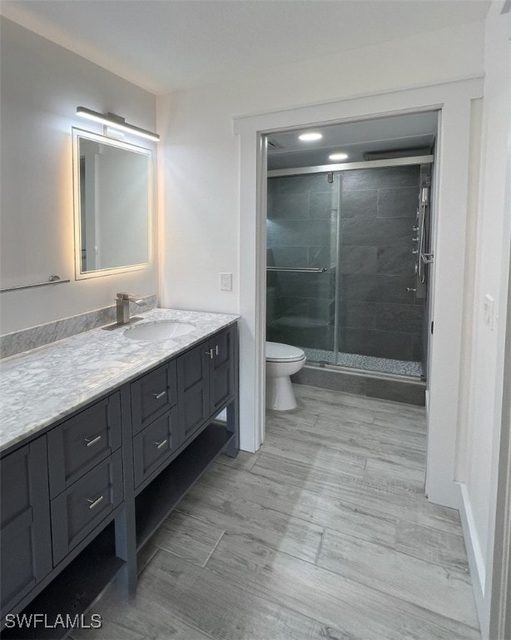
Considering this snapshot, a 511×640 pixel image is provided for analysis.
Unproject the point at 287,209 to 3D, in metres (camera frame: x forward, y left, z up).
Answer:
(4.06, -0.33, 1.13)

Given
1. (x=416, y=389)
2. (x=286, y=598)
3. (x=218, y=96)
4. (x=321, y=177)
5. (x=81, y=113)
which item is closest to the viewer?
(x=286, y=598)

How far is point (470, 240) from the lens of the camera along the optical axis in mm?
1855

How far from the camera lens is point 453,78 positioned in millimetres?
1771

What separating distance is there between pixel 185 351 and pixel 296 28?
1.51 m

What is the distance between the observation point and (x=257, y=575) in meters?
1.60

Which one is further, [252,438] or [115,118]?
[252,438]

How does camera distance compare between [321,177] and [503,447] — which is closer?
[503,447]

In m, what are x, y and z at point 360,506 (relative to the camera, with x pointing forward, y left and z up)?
(2.01, -0.53, -0.94)

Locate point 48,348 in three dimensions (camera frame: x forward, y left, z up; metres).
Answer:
(1.80, 0.94, -0.13)

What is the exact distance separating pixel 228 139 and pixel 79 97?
0.79 m

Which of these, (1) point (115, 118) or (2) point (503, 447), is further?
(1) point (115, 118)

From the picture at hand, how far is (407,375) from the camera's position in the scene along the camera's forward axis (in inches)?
136

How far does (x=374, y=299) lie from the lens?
4.10m

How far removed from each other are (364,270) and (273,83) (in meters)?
2.31

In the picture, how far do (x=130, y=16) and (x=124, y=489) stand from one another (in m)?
1.89

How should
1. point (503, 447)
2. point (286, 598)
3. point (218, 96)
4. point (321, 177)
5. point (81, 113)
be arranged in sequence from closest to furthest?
point (503, 447) → point (286, 598) → point (81, 113) → point (218, 96) → point (321, 177)

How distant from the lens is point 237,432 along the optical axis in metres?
2.48

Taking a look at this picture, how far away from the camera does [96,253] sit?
2.10m

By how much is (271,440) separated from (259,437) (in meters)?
0.14

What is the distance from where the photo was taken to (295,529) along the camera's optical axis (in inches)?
72.7

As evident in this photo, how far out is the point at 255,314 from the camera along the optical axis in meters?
2.40

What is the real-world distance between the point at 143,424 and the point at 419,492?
152 cm
